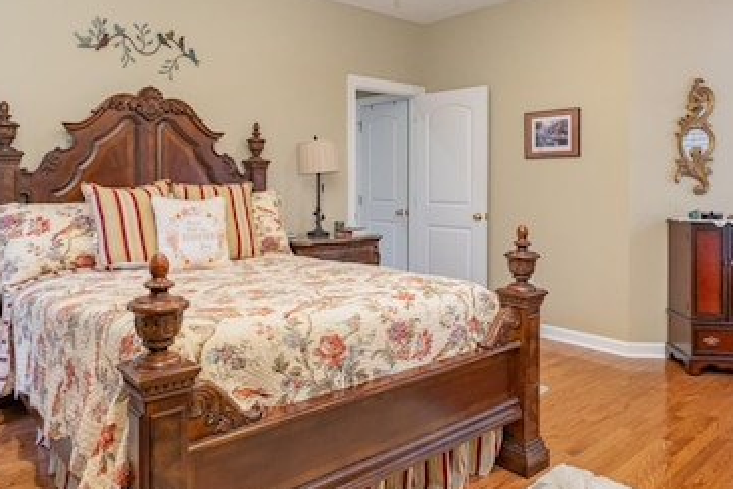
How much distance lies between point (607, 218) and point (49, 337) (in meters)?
3.56

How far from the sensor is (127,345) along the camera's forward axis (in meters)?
1.67

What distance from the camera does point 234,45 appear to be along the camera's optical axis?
4055mm

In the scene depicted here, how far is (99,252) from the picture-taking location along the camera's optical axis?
2.89 meters

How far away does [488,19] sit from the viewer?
4.80 meters

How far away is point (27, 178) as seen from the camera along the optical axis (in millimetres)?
3200

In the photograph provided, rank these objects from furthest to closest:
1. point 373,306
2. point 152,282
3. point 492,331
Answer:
point 492,331 → point 373,306 → point 152,282

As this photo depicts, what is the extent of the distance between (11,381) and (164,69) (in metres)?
2.04

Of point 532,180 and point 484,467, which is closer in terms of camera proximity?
point 484,467

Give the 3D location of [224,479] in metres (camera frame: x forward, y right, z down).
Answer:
(1.66, -0.39, 0.64)

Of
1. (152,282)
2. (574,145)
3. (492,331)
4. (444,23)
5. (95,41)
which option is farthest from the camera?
(444,23)

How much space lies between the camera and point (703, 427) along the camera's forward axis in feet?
9.71

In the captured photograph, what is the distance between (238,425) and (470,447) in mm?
1133

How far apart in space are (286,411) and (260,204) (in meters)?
2.21

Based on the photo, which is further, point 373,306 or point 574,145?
point 574,145

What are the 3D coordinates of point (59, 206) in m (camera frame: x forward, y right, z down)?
(3.08, -1.64, -0.21)

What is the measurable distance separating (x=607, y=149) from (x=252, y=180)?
8.36 ft

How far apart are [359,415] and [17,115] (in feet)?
8.65

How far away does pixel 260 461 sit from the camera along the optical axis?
1.73 meters

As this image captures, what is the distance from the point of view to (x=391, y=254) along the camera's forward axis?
5645 mm

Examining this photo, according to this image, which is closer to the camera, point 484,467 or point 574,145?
point 484,467

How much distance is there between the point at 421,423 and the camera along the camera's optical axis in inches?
85.1

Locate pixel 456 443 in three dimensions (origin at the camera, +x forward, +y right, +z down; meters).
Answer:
(2.24, 0.33, 0.73)
